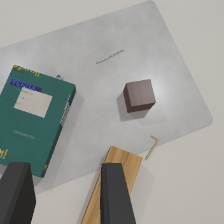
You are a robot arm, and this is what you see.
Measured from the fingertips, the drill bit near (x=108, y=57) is 40.5 cm away.
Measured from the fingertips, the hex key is 35.5 cm away.
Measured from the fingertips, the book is 32.9 cm away.
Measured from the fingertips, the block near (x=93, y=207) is 29.0 cm away.
